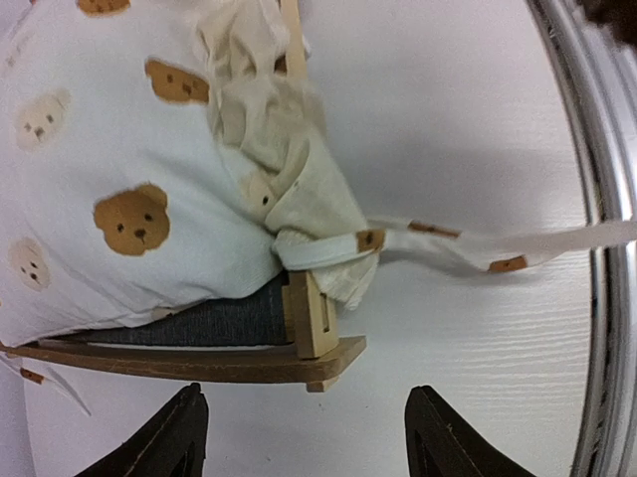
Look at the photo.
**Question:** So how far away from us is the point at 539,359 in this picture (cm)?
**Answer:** 20.0 centimeters

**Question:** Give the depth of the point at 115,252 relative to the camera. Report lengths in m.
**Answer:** 0.144 meters

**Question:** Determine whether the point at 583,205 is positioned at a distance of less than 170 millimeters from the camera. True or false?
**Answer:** false

